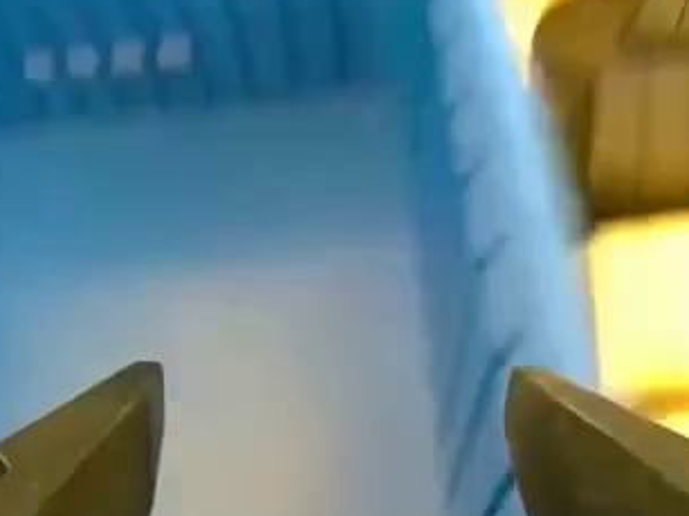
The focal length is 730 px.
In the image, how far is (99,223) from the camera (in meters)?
0.474

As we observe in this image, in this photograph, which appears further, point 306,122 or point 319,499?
point 306,122

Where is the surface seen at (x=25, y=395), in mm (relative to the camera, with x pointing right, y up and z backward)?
(-189, -82, -409)

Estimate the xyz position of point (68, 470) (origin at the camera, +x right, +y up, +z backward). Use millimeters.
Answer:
(-27, -21, -68)

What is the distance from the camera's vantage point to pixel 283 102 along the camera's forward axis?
1.704 ft

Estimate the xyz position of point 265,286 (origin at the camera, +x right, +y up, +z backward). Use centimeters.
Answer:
(-5.0, -1.7, -44.5)

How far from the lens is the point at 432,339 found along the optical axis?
0.416m

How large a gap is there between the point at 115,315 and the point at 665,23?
402mm

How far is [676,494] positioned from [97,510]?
0.057m

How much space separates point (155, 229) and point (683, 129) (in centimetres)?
32.8

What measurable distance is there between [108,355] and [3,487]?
1.237ft

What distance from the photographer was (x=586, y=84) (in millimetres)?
493

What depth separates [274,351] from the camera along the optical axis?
1.378 ft

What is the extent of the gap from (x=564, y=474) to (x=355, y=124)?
1.441 ft

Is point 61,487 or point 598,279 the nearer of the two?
point 61,487

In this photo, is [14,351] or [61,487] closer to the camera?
[61,487]

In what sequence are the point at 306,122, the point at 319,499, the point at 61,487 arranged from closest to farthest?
1. the point at 61,487
2. the point at 319,499
3. the point at 306,122

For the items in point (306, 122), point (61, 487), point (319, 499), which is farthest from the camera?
point (306, 122)

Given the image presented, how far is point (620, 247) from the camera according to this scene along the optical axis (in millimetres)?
437

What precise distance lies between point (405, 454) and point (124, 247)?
22.1 cm

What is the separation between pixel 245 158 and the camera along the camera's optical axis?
502 mm

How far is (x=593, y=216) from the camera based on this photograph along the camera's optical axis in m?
0.456

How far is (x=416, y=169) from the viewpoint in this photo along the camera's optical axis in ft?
1.550
